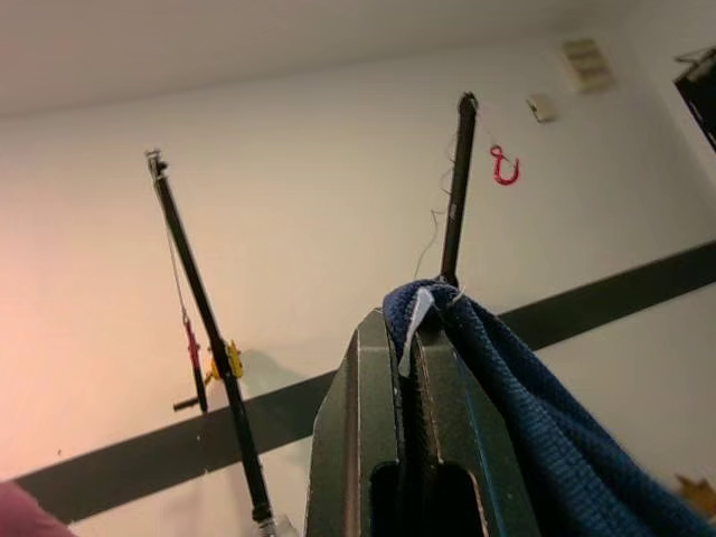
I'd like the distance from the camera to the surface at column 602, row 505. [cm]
7.6 centimeters
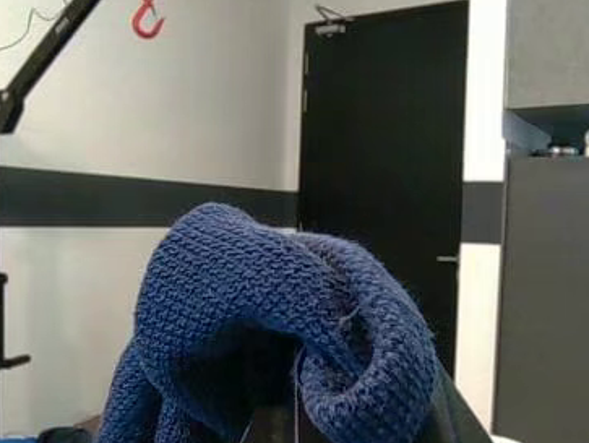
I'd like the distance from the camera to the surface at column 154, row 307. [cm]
8.6 centimeters
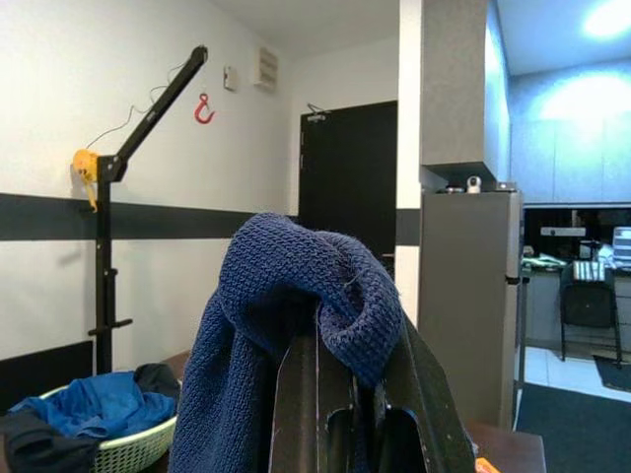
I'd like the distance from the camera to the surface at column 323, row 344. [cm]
7.5 centimeters
